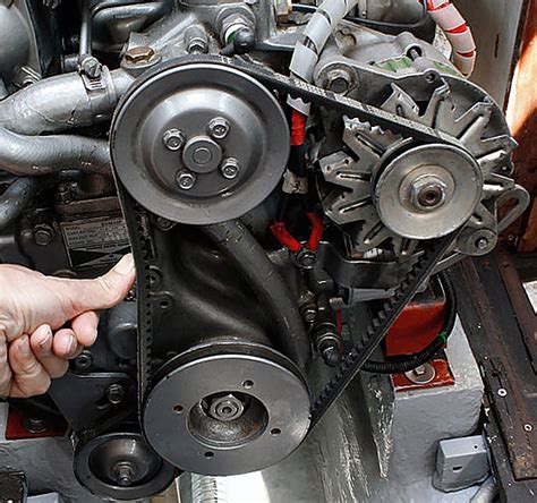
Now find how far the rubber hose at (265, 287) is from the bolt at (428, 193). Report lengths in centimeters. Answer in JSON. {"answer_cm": 16.1}
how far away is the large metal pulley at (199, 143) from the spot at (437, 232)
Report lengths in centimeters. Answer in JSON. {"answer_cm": 18.4}
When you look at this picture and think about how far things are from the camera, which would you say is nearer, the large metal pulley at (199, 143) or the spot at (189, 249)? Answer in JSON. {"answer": "large metal pulley at (199, 143)"}
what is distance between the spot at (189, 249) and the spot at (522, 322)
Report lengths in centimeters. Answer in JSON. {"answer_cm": 36.9}
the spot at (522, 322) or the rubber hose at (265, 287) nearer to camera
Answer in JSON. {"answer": "rubber hose at (265, 287)"}
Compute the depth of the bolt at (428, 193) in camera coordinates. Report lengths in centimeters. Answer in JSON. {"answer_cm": 96.8}
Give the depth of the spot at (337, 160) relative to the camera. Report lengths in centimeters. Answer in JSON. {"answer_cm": 98.8}
